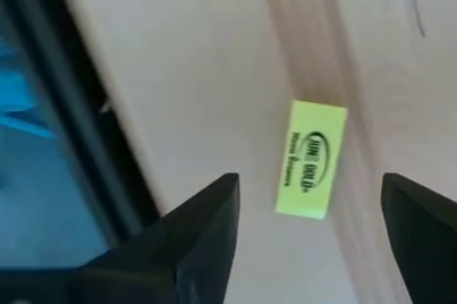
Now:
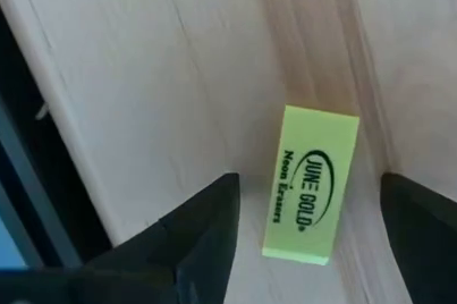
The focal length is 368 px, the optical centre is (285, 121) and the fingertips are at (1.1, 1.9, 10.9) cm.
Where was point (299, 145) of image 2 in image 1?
[303, 128]
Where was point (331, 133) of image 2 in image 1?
[327, 119]
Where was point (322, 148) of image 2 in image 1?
[320, 130]
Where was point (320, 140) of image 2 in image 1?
[318, 124]
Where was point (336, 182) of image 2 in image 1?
[331, 155]
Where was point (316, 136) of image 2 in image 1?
[316, 122]
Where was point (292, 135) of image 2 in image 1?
[298, 121]
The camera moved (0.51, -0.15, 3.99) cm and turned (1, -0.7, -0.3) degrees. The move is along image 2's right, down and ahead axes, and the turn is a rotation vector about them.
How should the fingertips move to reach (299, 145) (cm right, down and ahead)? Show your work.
In image 1: (303, 128)
Lens distortion: small, but there's too little parallax to triangulate reliably
Depth by eye ≈ 9.9 cm
Right of the camera = (x - centre x) · depth / focal length = (299 - 285) · 9.9 / 368 = 0.4 cm
Down from the camera = (y - centre y) · depth / focal length = (145 - 121) · 9.9 / 368 = 0.6 cm
From the fingertips = (right, down, depth) - fingertips = (0.4, 0.6, 9.9) - (1.1, 1.9, 10.9) = (-0.7, -1.3, -1.0) cm
Is that point where the fingertips would close? maybe
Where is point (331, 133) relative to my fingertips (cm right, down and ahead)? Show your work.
In image 1: (327, 119)
Lens distortion: small
With the camera's turn undone = (327, 119) rotated by (-1, 0.7, 0.3) degrees = (332, 126)
Parallax in y = 126 - 133 = -7 px, too small to triangulate
Depth by eye ≈ 9.7 cm
Right of the camera = (x - centre x) · depth / focal length = (331 - 285) · 9.7 / 368 = 1.2 cm
Down from the camera = (y - centre y) · depth / focal length = (133 - 121) · 9.7 / 368 = 0.3 cm
From the fingertips = (right, down, depth) - fingertips = (1.2, 0.3, 9.7) - (1.1, 1.9, 10.9) = (0.1, -1.6, -1.2) cm
Is that point where the fingertips would close? no
